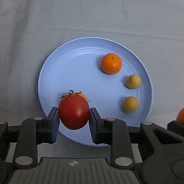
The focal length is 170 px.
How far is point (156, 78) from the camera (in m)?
0.322
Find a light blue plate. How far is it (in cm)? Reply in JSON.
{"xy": [70, 64], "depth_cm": 30.8}
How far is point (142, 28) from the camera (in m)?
0.383
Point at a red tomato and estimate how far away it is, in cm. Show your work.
Position in the image: (74, 112)
Edges: (58, 110), (89, 110)
Size in pixels = 89 − 58 = 31 px
Real size ≈ 2.6 cm
Depth = focal length × real size ÷ size in pixels = 170 × 2.6 ÷ 31 = 14.3 cm
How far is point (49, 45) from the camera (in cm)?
33.0
